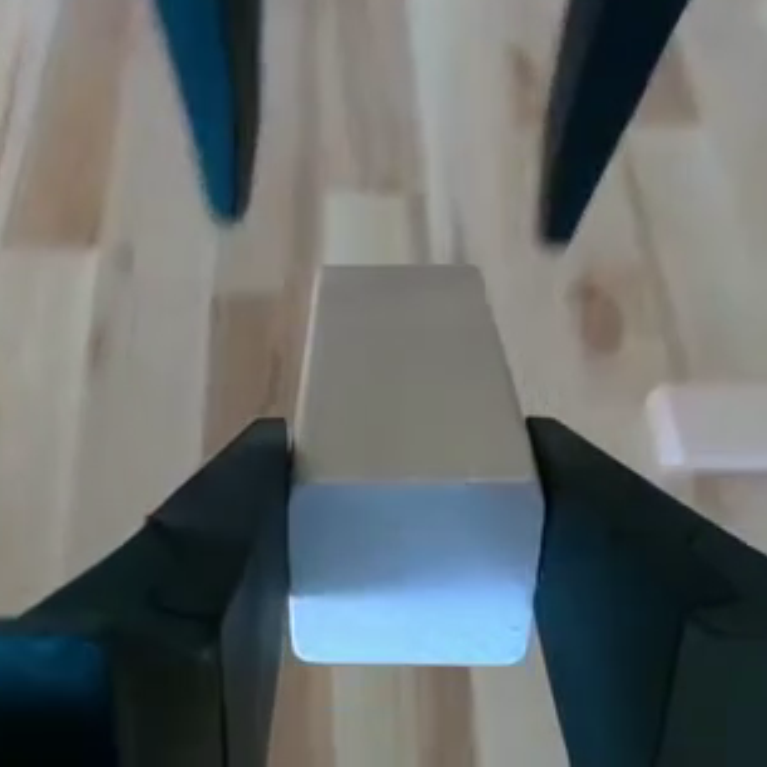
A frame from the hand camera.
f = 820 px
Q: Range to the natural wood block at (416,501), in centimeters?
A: 9.1 cm
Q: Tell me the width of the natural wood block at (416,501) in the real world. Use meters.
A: 0.026 m
